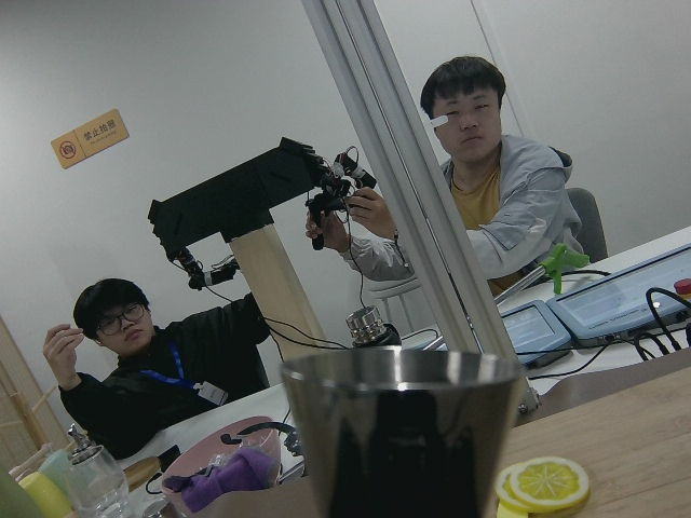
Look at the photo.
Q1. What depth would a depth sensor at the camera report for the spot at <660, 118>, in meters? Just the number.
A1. 2.20

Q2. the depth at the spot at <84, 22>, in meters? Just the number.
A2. 2.39

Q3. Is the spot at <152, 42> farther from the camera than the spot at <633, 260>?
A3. yes

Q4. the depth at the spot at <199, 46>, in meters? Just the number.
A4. 2.36

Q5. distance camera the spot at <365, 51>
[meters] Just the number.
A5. 0.48

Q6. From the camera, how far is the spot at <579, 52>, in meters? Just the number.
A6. 2.19

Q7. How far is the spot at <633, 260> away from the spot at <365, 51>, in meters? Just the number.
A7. 0.87

